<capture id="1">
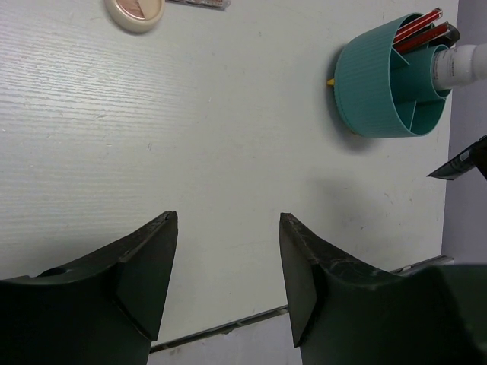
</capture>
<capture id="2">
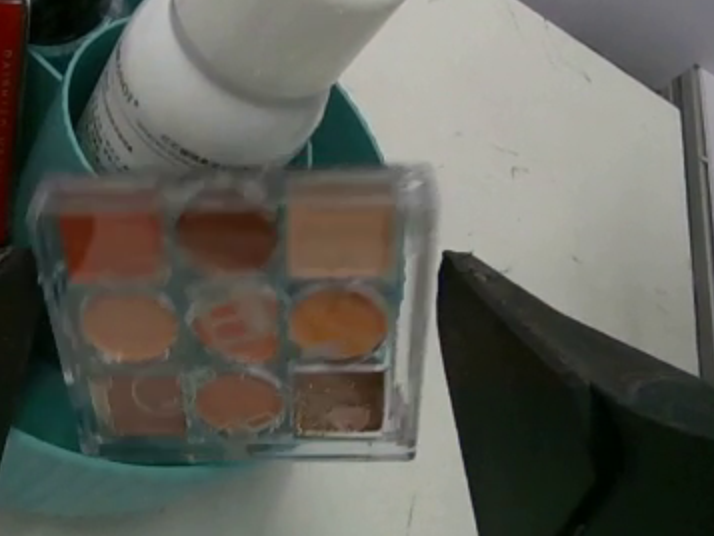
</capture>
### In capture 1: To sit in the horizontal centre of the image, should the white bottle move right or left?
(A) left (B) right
(A)

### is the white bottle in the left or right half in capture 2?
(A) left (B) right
(A)

